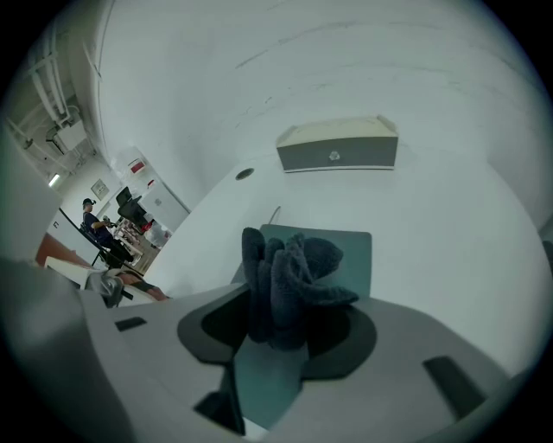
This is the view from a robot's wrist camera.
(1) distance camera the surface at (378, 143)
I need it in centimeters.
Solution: 17.4 cm
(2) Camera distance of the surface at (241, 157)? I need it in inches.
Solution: 19.2 in
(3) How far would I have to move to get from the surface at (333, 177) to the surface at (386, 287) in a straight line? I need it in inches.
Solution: 8.1 in
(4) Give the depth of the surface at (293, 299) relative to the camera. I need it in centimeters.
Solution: 8.0 cm
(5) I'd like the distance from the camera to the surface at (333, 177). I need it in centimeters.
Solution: 23.8 cm
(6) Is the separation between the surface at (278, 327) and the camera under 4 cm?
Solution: nope
